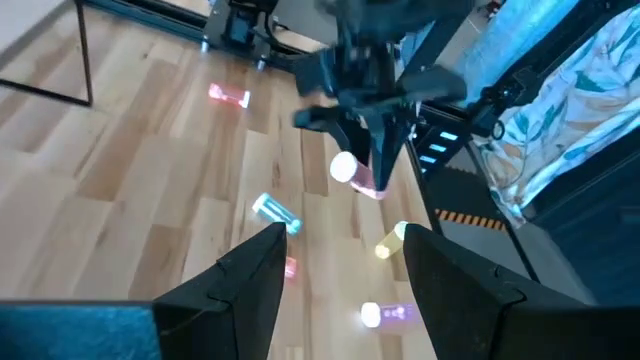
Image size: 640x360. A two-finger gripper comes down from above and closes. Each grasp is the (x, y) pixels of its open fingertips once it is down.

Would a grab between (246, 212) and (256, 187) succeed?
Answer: No

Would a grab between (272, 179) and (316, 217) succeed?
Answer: No

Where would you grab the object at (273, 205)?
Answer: [[254, 196], [304, 233]]

